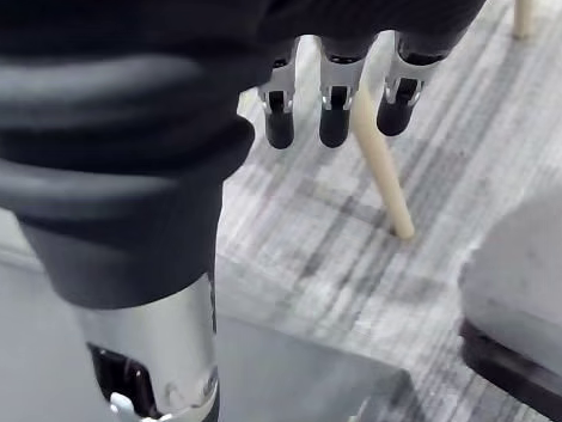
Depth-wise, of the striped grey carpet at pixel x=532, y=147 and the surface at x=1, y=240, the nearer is the surface at x=1, y=240.
